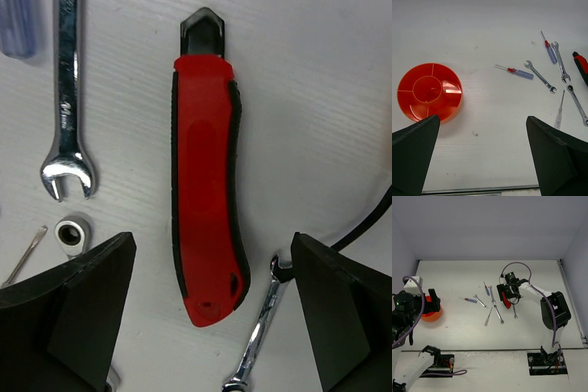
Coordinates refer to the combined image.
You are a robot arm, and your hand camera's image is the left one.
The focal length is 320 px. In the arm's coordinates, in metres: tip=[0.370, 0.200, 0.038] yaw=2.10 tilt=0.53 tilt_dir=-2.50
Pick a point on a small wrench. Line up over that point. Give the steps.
Small wrench: pixel (259, 326)
Going straight down, the gripper lands at: (212, 229)
Offset right in the picture ≈ 0.026 m
Offset up in the picture ≈ -0.076 m
Picture right, in the arm's axes = (cos(yaw), sin(yaw)) = (cos(2.10), sin(2.10)) = (-0.505, 0.863)
Picture up, in the arm's axes = (-sin(yaw), cos(yaw)) = (-0.863, -0.505)
Move = offset right × picture right + offset up × picture up = 0.026 × (-0.505, 0.863) + (-0.076) × (-0.863, -0.505) = (0.052, 0.061) m
Target = tip + move = (0.370, 0.200) + (0.052, 0.061) = (0.422, 0.261) m
Distance to move = √(0.052² + 0.061²) = 0.080 m
Lined up before moving (within 0.02 m)? 0.080 ≥ 0.02, so no
